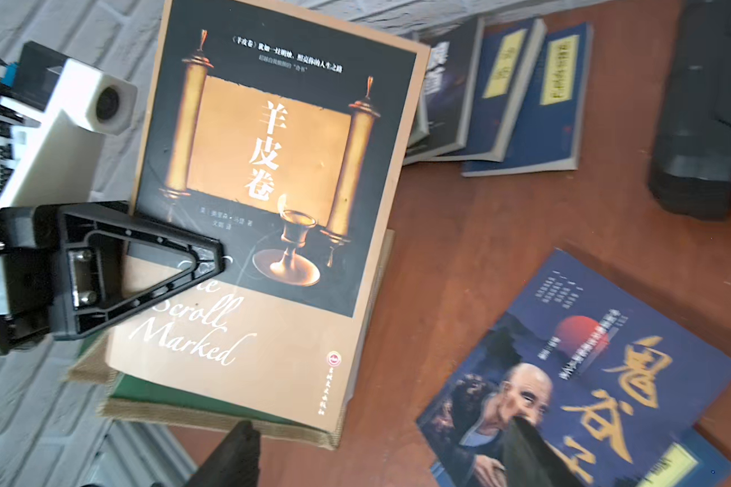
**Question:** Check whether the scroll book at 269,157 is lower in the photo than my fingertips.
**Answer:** No.

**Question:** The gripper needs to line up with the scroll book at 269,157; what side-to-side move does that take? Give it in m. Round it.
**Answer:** Seen from the wrist camera, the scroll book at 269,157 is offset from the fingertips by 0.07 m left.

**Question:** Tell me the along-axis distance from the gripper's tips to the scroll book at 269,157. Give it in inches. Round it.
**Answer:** Along where the gripper points, the separation between its tips and the scroll book at 269,157 is 6 in.

